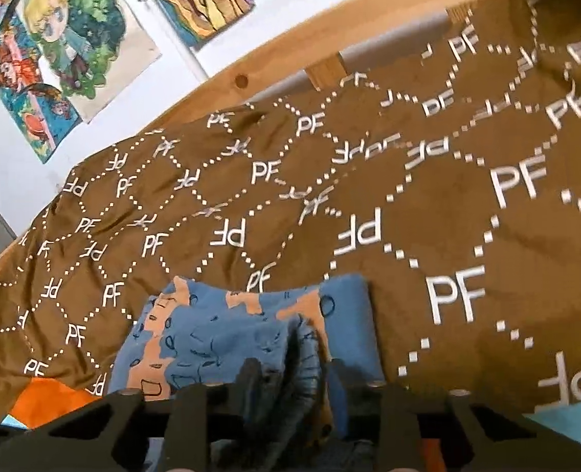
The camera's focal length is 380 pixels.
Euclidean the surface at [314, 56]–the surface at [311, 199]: 21.5 cm
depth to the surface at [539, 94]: 21.0 cm
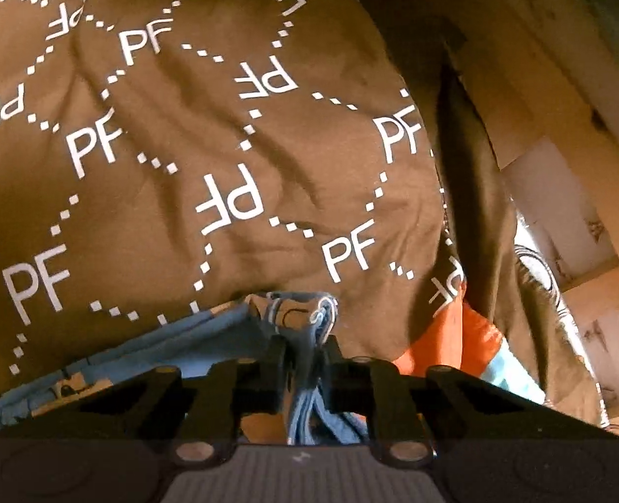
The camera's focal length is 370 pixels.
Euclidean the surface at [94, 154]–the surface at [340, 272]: 14.2 cm
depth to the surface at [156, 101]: 15.6 cm
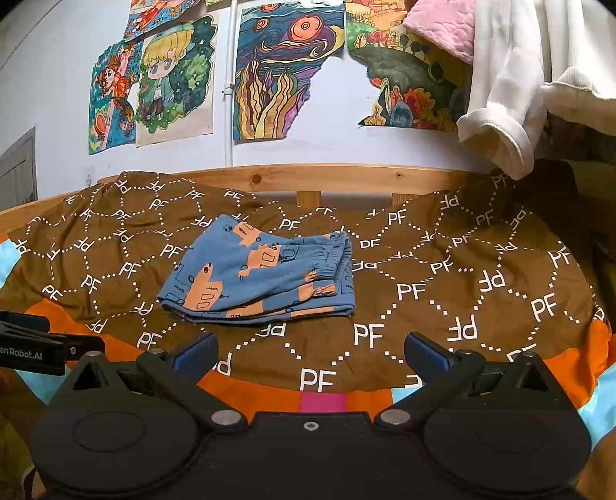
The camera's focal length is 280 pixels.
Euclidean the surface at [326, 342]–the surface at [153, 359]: 21.5 cm
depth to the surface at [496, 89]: 24.5 cm
